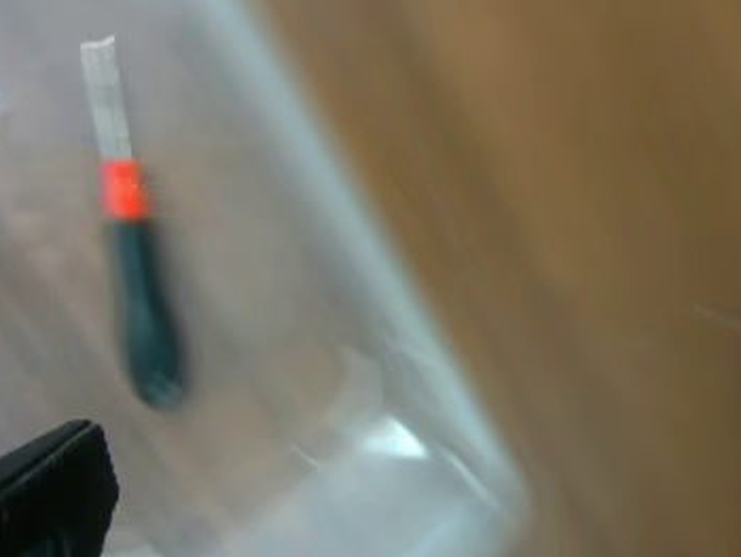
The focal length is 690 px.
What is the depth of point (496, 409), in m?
0.34
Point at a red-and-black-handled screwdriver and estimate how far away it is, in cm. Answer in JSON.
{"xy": [153, 356], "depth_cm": 28.1}
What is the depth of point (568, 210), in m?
0.35
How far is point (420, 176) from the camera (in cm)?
32.4
